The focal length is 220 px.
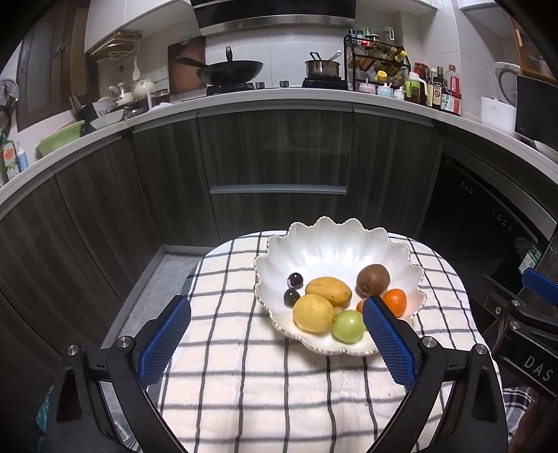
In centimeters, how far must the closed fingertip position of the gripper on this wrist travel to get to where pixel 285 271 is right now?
26.3

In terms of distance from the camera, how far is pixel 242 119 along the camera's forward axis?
2.314 feet

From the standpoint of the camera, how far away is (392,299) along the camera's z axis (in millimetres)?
283

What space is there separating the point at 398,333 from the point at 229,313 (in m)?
0.313

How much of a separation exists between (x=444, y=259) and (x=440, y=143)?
0.474m

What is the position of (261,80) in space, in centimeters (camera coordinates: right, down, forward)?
(-9.0, -93.7, 103.3)

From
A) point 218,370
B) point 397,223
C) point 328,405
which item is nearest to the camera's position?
point 328,405

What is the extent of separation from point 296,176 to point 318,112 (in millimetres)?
276

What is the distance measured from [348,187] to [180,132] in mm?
736

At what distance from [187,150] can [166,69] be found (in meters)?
0.851

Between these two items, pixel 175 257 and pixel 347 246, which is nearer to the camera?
pixel 347 246

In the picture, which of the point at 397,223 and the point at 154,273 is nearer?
the point at 397,223

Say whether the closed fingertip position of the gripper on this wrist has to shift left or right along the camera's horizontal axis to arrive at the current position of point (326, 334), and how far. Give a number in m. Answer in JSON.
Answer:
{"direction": "right", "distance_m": 0.075}

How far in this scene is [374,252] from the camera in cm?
40.2

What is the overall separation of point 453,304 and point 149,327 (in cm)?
47.9

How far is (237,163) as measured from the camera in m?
0.821

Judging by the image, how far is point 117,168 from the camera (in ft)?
2.334

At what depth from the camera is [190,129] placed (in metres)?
0.729

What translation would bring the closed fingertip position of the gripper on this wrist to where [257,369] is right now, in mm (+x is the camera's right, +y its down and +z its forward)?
(-26, 155, 130)

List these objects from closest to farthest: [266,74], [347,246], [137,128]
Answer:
[347,246], [137,128], [266,74]

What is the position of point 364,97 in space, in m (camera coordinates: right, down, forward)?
(0.309, -0.490, 0.586)

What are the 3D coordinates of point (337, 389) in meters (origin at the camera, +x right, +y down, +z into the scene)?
(0.083, 0.209, 0.229)

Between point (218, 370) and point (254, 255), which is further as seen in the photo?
point (254, 255)

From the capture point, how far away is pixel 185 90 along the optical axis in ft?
3.451

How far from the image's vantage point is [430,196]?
0.760 meters

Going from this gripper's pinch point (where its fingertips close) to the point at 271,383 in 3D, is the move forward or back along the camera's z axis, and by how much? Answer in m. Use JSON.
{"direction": "forward", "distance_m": 0.114}

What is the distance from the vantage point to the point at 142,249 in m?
0.954
